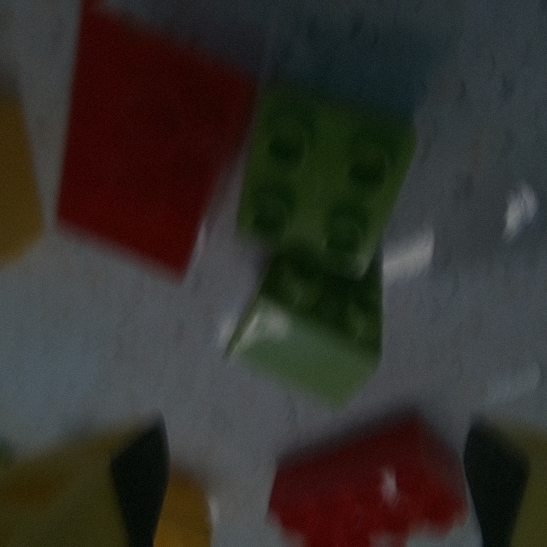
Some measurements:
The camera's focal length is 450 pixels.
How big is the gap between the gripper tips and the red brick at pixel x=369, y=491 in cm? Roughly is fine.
7 centimeters
